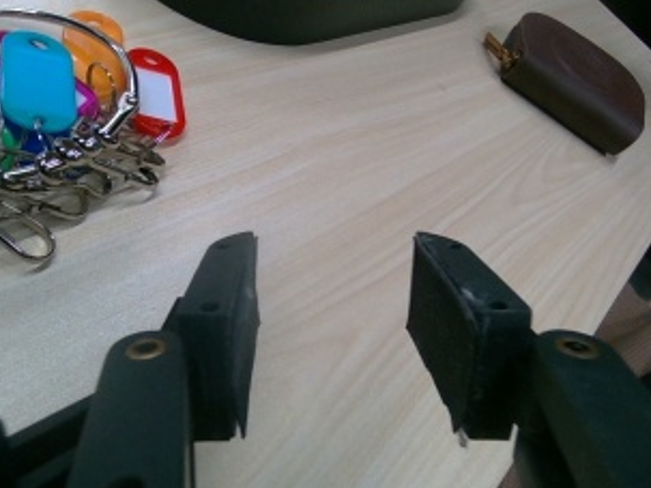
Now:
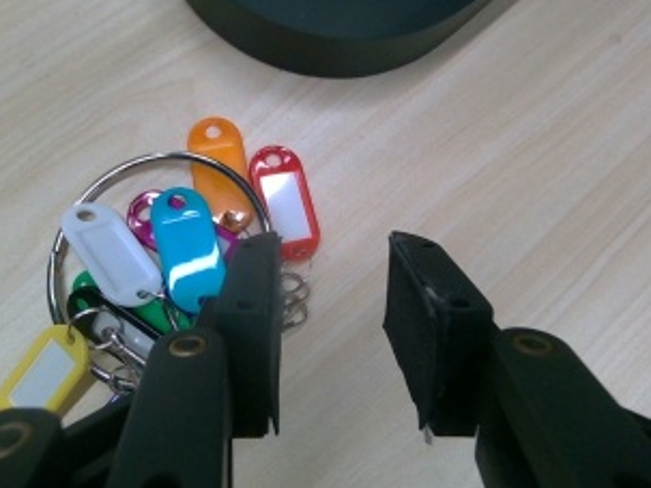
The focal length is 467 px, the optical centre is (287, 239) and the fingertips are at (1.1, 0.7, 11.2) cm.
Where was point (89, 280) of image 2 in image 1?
out of view
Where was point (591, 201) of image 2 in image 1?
[432, 179]
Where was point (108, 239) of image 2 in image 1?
out of view
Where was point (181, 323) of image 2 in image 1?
[5, 138]
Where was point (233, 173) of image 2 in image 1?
[107, 44]
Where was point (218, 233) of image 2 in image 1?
[77, 86]
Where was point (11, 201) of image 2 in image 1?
out of view
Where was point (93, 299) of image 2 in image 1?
out of view
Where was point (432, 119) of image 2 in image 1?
[301, 85]
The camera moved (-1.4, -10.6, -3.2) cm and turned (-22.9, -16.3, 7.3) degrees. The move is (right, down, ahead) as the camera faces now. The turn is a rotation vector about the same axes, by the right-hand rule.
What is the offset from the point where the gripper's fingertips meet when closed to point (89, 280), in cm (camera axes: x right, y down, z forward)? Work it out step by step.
In image 1: out of view, so can't triangulate
Depth by eye ≈ 16.6 cm
Right of the camera = (x - centre x) * depth / focal length = (89 - 287) * 16.6 / 467 = -7.0 cm
Down from the camera = (y - centre y) * depth / focal length = (280 - 239) * 16.6 / 467 = 1.5 cm
From the fingertips = (right, down, depth) - fingertips = (-7.0, 1.5, 16.6) - (1.1, 0.7, 11.2) = (-8.1, 0.8, 5.4) cm
Between the fingers? no
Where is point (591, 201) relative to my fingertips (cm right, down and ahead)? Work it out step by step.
In image 1: (432, 179)
Lens distortion: small
Corrected for the turn = (432, 179) rotated by (22.9, 16.3, -7.3) degrees = (614, -100)
Disparity in y = -100 - 201 = -301 px
Pixels from centre = -100 - 239 = -339 px
Depth = (focal length * move down - pixels from centre * move ahead) / disparity = (467 * (-10.6) - (-339) * (-3.2)) / (-301) = (-4950.2 - 1084.8) / (-301) = -6035 / (-301) = 20.0 cm
Right of the camera ≈ 13.2 cm
Down from the camera ≈ -1.7 cm
From the fingertips = (right, down, depth) - fingertips = (13.2, -1.7, 20.0) - (1.1, 0.7, 11.2) = (12.1, -2.4, 8.8) cm
Between the fingers? no
